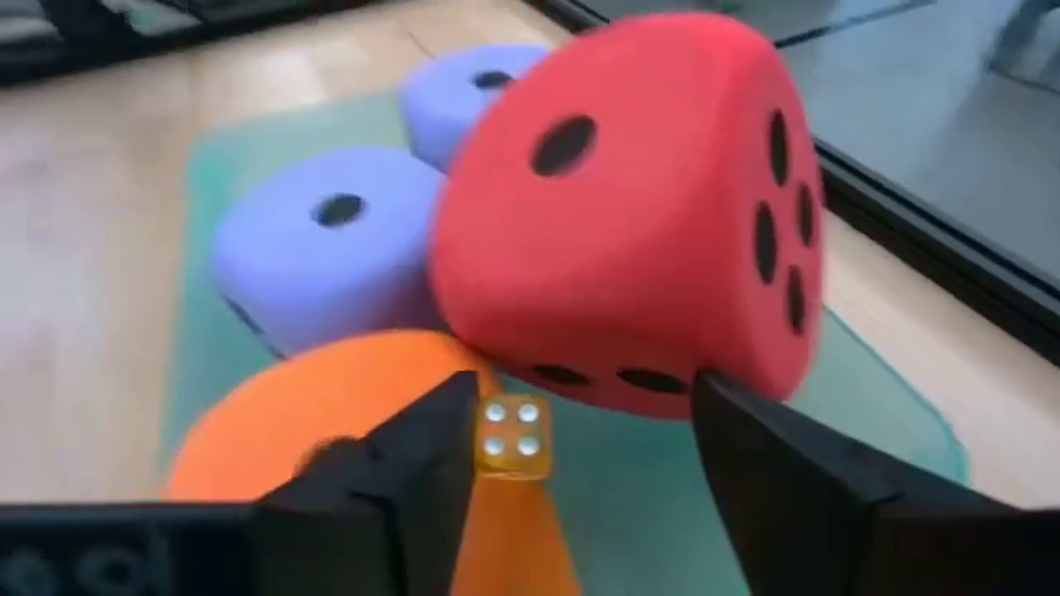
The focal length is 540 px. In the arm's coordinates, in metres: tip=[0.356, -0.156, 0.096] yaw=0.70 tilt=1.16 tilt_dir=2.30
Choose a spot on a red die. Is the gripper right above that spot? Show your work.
Red die: at (645, 216)
Spot straight below the gripper: (584, 569)
Offset right in the picture ~ 0.013 m
Offset up in the picture ~ 0.020 m
Picture right, in the arm's axes = (cos(yaw), sin(yaw)) = (cos(0.70), sin(0.70)) = (0.765, 0.644)
Picture up, in the arm's axes = (-sin(yaw), cos(yaw)) = (-0.644, 0.765)
Move = offset right * picture right + offset up * picture up = 0.013 * (0.765, 0.644) + 0.020 * (-0.644, 0.765) = (-0.003, 0.024) m
Goal = tip + move = (0.356, -0.156) + (-0.003, 0.024) = (0.353, -0.132) m
Distance to move = sqrt((-0.003)**2 + 0.024**2) = 0.024 m
Lined up (within 0.02 m)? 0.024 >= 0.02, so no
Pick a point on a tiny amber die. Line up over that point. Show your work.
Tiny amber die: at (509, 434)
Spot straight below the gripper: (584, 569)
Offset right in the picture ~ -0.015 m
Offset up in the picture ~ -0.013 m, ignoring height (the point only appears above the landing spot because of the viewpoint)
Picture right, in the arm's axes = (cos(yaw), sin(yaw)) = (cos(0.70), sin(0.70)) = (0.765, 0.644)
Picture up, in the arm's axes = (-sin(yaw), cos(yaw)) = (-0.644, 0.765)
Move = offset right * picture right + offset up * picture up = -0.015 * (0.765, 0.644) + (-0.013) * (-0.644, 0.765) = (-0.003, -0.020) m
Goal = tip + move = (0.356, -0.156) + (-0.003, -0.020) = (0.353, -0.176) m
Distance to move = sqrt((-0.003)**2 + (-0.020)**2) = 0.02022 m
Lined up before the move (within 0.02 m)? 0.02022 >= 0.02, so no
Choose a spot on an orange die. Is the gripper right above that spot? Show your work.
Orange die: at (284, 413)
Spot straight below the gripper: (584, 569)
Offset right in the picture ~ -0.069 m
Offset up in the picture ~ 0.005 m
Picture right, in the arm's axes = (cos(yaw), sin(yaw)) = (cos(0.70), sin(0.70)) = (0.765, 0.644)
Picture up, in the arm's axes = (-sin(yaw), cos(yaw)) = (-0.644, 0.765)
Move = offset right * picture right + offset up * picture up = -0.069 * (0.765, 0.644) + 0.005 * (-0.644, 0.765) = (-0.056, -0.041) m
Goal = tip + move = (0.356, -0.156) + (-0.056, -0.041) = (0.300, -0.197) m
Distance to move = sqrt((-0.056)**2 + (-0.041)**2) = 0.069 m
Lined up (within 0.02 m)? 0.069 >= 0.02, so no
